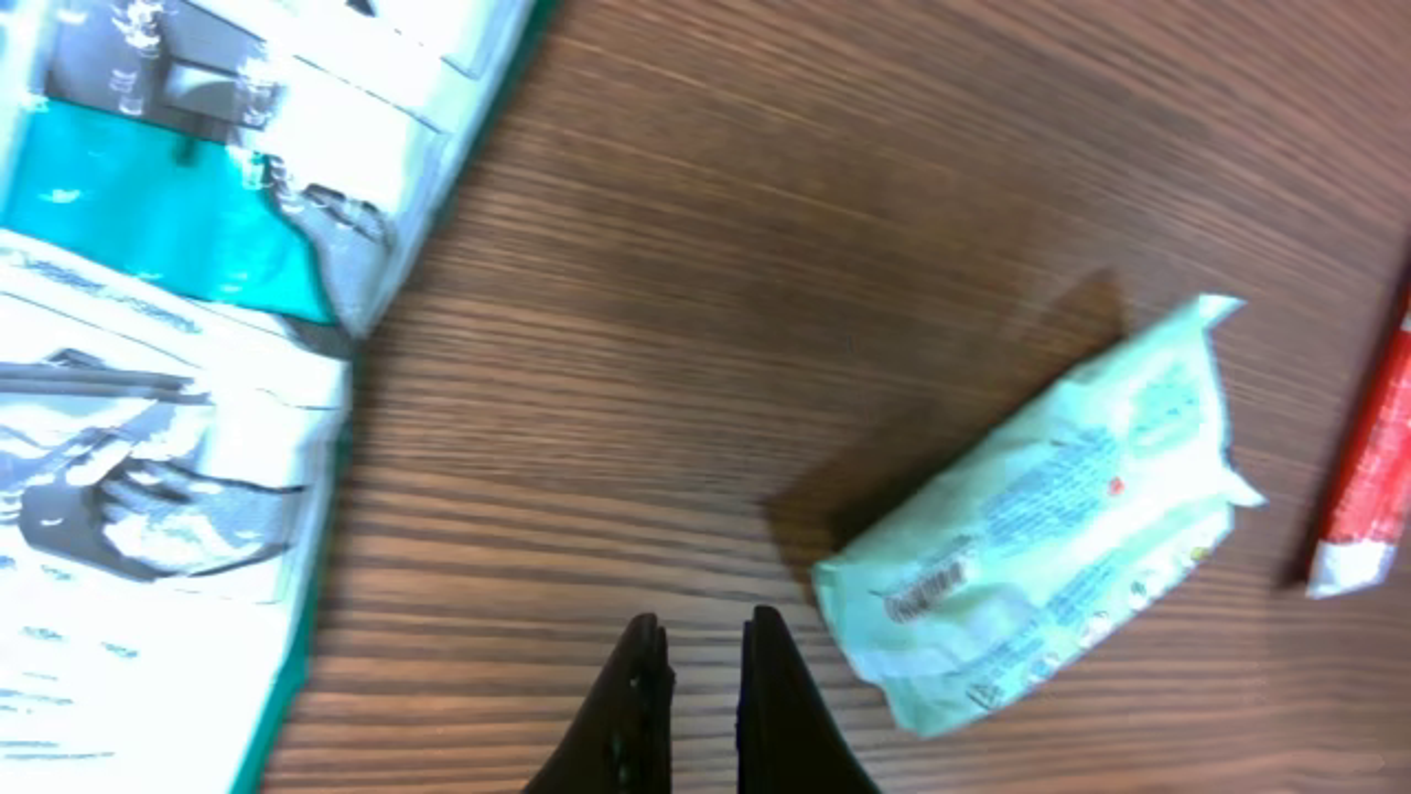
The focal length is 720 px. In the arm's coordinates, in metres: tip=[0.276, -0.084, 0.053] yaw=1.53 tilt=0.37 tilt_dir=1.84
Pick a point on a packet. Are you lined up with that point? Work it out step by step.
Packet: at (1061, 528)
Spot straight below the gripper: (594, 453)
Error right in the image ~ 0.116 m
Error up in the image ~ -0.028 m
Image right, in the arm's axes = (cos(yaw), sin(yaw)) = (cos(1.53), sin(1.53)) = (0.041, 0.999)
Image up, in the arm's axes = (-sin(yaw), cos(yaw)) = (-0.999, 0.041)
Move = error right * image right + error up * image up = 0.116 * (0.041, 0.999) + (-0.028) * (-0.999, 0.041) = (0.033, 0.115) m
Target = tip + move = (0.276, -0.084) + (0.033, 0.115) = (0.309, 0.031) m
Length of the move = sqrt(0.033**2 + 0.115**2) = 0.120 m
Lined up (within 0.02 m)? 0.120 >= 0.02, so no
